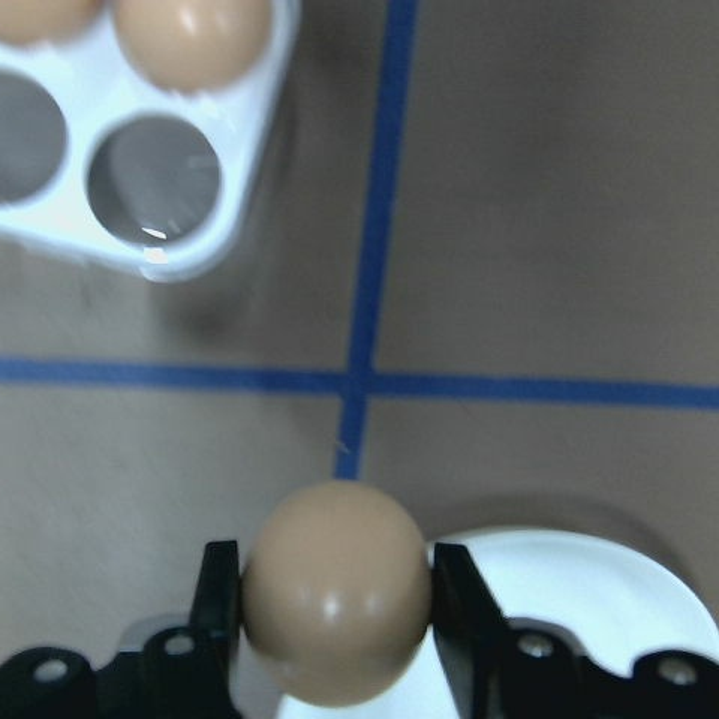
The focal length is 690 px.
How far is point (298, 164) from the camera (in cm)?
23.3
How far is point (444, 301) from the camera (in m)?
0.248
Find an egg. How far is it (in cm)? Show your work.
Position in the image: (337, 592)
Opposite edges: (243, 593), (429, 593)
Span in pixels = 429 - 243 = 186 px
Real span: about 3.7 cm
Depth = focal length * real span / span in pixels = 690 * 3.7 / 186 = 13.7 cm
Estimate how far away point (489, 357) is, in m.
0.254
